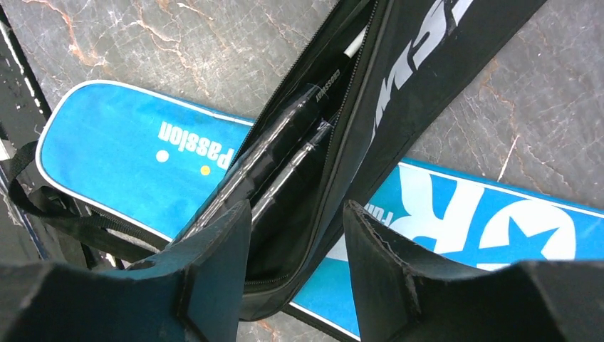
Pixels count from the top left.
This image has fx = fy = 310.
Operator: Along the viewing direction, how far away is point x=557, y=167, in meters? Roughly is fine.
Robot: 0.30 meters
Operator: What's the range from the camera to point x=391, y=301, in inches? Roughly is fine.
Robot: 3 inches
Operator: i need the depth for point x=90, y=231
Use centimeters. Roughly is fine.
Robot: 29 centimeters
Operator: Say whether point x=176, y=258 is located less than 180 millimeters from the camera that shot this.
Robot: yes
